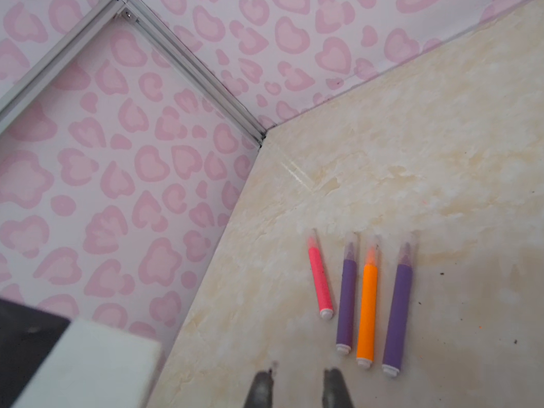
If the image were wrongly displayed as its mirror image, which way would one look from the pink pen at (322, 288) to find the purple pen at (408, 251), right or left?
Left
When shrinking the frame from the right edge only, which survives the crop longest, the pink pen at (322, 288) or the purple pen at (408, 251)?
The pink pen
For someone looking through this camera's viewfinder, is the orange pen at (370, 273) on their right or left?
Right
